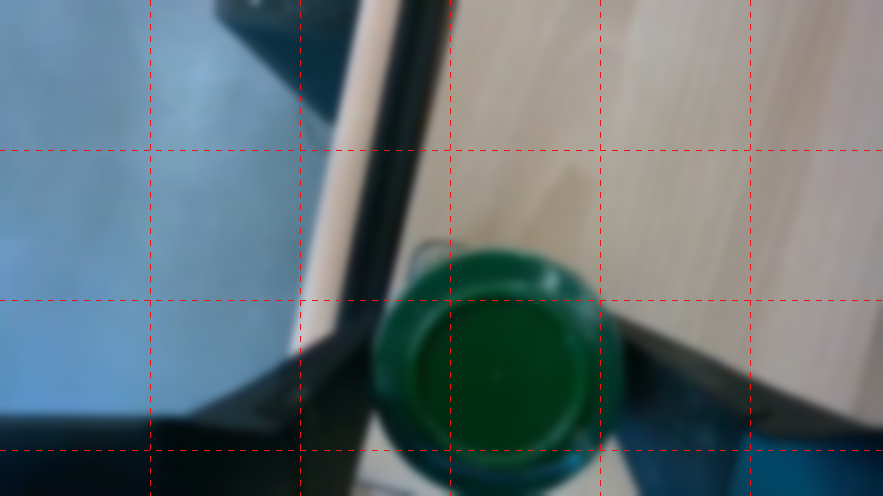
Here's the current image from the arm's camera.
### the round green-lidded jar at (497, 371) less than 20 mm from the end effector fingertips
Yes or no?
no

